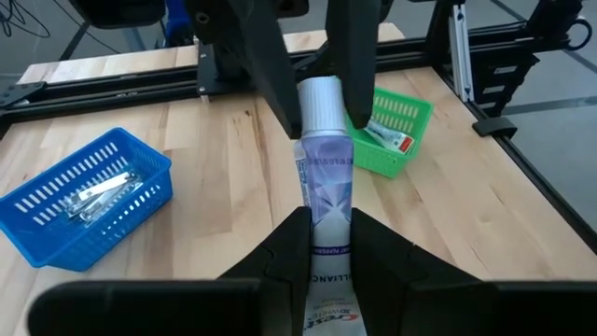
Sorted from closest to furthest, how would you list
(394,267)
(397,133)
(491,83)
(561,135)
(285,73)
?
(394,267) < (285,73) < (397,133) < (491,83) < (561,135)

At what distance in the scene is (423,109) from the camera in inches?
15.86

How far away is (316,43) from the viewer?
61.2cm

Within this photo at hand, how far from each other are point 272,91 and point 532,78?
96.59 inches

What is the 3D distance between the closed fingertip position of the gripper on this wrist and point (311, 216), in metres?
0.017

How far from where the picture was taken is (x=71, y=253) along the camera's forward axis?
0.945 ft

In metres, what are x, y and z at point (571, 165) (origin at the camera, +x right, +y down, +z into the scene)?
(1.325, -0.025, 1.464)

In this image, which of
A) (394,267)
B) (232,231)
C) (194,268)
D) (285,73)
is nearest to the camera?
(394,267)

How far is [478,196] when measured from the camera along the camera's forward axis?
0.371 m

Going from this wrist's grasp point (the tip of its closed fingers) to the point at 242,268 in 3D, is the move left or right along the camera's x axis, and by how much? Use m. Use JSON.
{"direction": "left", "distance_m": 0.023}

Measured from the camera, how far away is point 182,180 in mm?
396

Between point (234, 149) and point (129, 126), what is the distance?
7.19 inches

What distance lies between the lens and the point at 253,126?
46.1cm

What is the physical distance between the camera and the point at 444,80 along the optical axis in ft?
1.737

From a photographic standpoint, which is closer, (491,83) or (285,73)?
(285,73)

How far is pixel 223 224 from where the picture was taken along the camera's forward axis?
1.158 feet

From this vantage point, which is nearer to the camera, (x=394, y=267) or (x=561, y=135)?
(x=394, y=267)

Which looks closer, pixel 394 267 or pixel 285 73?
pixel 394 267

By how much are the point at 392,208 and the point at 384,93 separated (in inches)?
6.44

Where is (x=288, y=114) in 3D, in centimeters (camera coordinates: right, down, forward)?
(-0.4, -1.7, 9.1)

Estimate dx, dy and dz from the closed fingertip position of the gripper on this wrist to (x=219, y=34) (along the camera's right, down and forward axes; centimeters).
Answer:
(-4.5, -7.8, 2.0)

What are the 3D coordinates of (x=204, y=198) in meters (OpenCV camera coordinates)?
(-0.120, 0.034, 0.377)

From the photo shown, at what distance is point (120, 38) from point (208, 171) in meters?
2.602

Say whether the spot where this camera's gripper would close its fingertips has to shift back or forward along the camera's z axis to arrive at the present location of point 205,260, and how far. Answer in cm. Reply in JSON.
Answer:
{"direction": "forward", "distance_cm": 21.5}

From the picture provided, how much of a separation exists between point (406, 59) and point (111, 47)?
2.526 m

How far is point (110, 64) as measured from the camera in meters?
0.581

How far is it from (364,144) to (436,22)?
0.303 m
